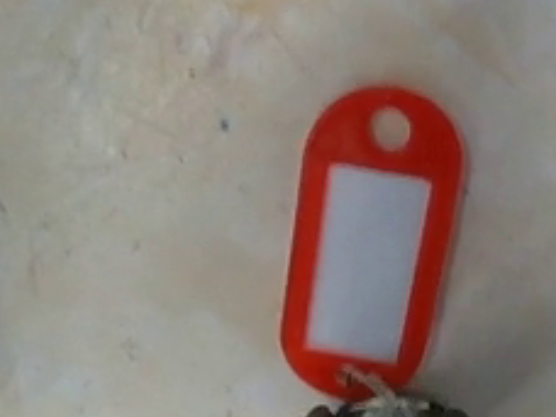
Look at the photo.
In this picture, how far from the camera is the red tag at [384, 152]?
[A] 6.1 centimetres [B] 64.1 centimetres [C] 13.3 centimetres [D] 29.2 centimetres
Answer:
C
Let's figure out how wide the red tag at [384, 152] is. In centimetres, please.
Answer:
2.2 centimetres
